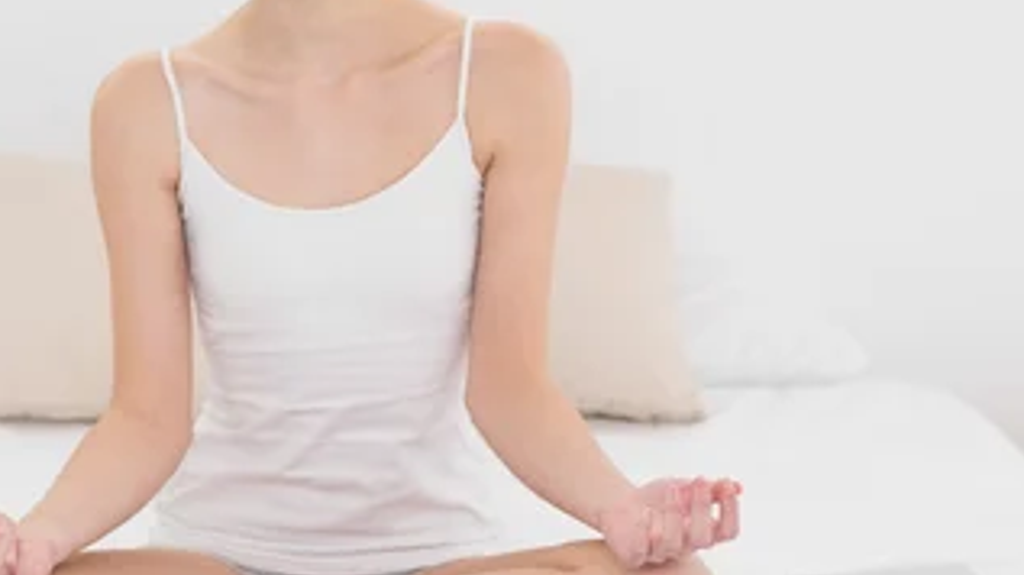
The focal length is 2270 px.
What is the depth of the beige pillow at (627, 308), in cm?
294.7
